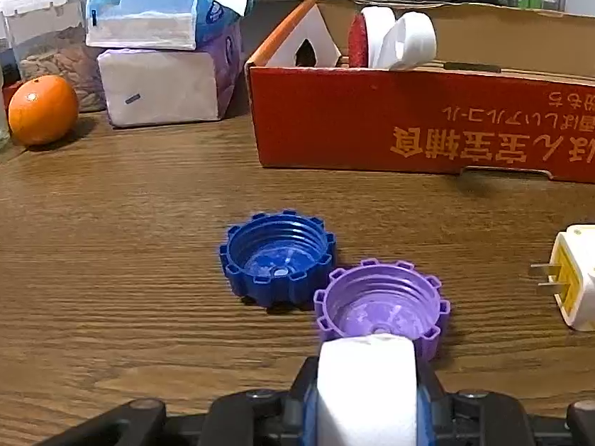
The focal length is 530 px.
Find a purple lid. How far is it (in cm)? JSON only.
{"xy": [382, 310], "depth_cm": 23.0}
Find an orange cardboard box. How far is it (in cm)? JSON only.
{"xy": [485, 129], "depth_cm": 31.5}
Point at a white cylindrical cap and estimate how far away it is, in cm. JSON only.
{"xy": [368, 409], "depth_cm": 11.2}
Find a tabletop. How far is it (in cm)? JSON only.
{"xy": [88, 278], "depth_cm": 25.7}
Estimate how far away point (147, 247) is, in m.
0.28
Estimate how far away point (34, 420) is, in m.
0.18
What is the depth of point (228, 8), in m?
0.38
